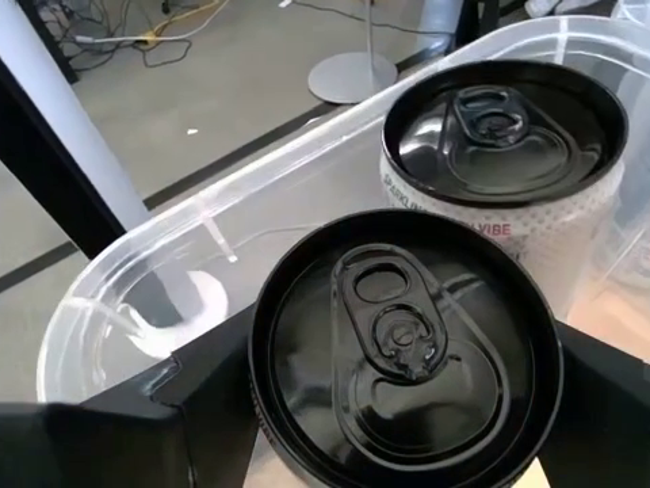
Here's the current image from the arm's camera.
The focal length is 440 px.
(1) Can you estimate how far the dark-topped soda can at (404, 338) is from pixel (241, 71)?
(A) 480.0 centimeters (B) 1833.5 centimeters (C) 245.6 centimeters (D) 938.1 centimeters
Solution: (C)
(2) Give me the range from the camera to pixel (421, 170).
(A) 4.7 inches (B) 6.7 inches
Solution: (A)
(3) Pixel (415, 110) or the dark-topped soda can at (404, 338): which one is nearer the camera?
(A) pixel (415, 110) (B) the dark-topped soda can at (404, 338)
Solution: (B)
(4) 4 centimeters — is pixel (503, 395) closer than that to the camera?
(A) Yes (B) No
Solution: (B)
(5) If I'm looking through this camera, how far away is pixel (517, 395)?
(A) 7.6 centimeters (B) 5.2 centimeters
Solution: (A)
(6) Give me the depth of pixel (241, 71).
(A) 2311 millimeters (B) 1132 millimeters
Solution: (A)
